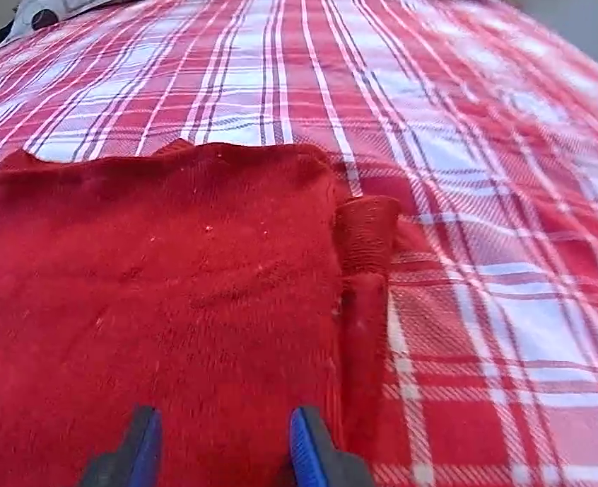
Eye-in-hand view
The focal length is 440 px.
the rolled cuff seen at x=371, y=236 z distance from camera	22cm
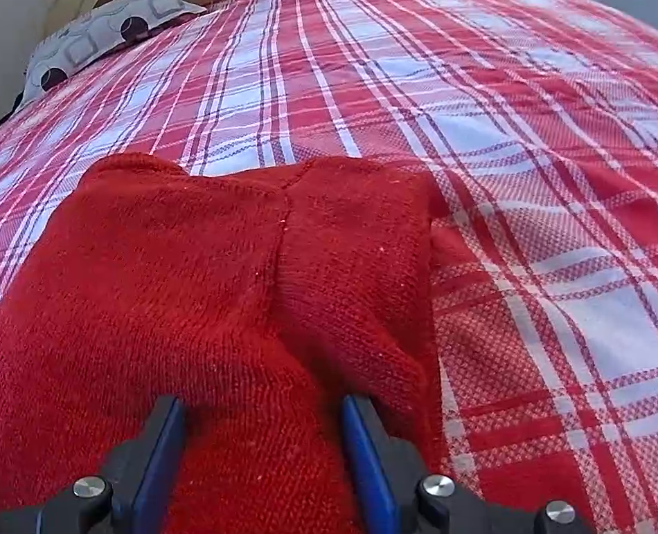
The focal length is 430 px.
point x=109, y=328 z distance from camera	13cm
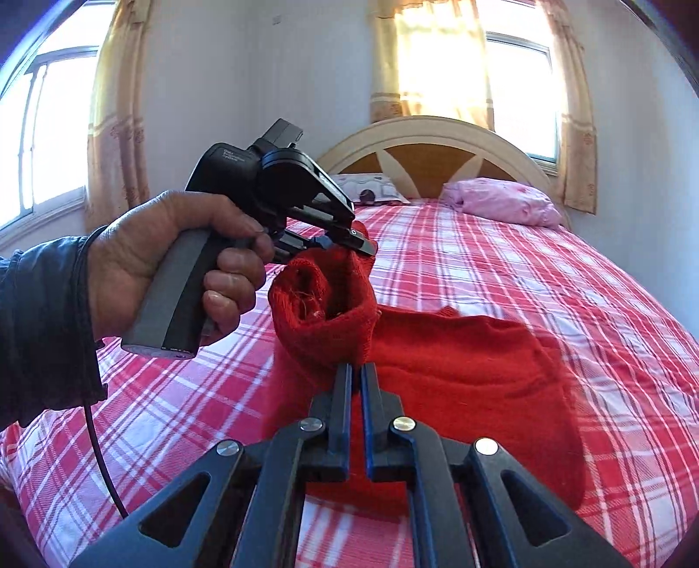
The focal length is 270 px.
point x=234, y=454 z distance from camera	6cm
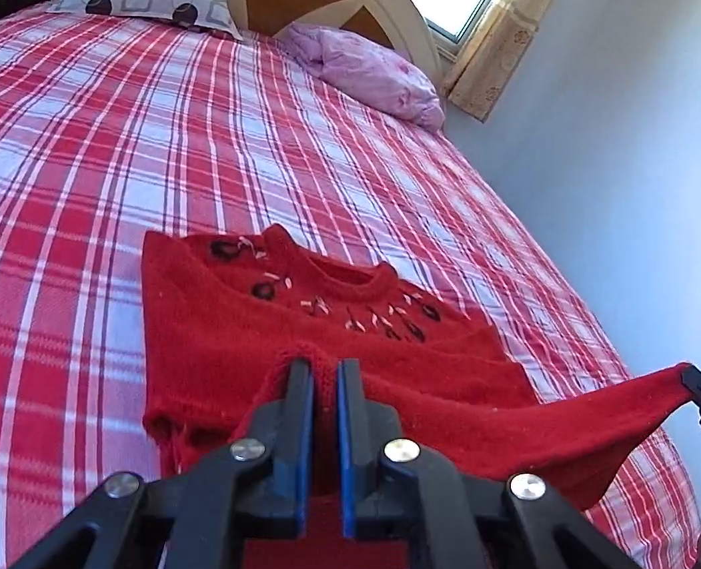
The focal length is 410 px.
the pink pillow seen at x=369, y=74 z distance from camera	118cm
